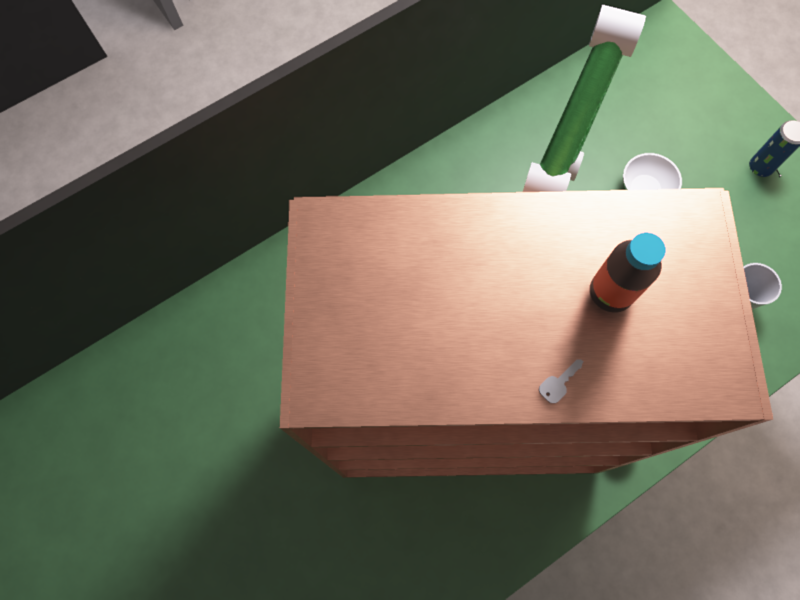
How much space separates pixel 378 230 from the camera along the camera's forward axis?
692 mm

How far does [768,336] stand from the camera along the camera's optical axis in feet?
4.220

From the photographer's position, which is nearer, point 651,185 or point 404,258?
point 404,258

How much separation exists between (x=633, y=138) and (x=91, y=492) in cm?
129.3

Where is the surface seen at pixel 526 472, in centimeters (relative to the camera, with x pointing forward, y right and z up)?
(120.2, 22.9, -31.2)

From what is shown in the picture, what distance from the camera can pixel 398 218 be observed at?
2.284 ft

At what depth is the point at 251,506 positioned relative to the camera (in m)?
1.199

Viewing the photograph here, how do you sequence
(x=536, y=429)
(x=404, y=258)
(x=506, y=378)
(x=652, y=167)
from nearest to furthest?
(x=506, y=378), (x=404, y=258), (x=536, y=429), (x=652, y=167)

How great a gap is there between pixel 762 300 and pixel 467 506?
26.66 inches

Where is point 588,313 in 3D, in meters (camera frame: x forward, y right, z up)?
(0.659, 0.187, -0.013)

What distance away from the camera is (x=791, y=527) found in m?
2.059

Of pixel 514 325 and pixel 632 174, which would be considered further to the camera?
pixel 632 174

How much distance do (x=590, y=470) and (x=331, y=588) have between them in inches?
19.81

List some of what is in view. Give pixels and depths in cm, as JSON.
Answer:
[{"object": "can", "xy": [776, 149], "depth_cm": 131.1}, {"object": "bottle", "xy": [628, 272], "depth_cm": 58.2}]

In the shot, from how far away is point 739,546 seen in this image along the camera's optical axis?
6.706 ft

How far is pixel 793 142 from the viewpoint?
4.185ft

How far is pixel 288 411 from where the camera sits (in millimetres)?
631

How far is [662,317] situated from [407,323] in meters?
0.251
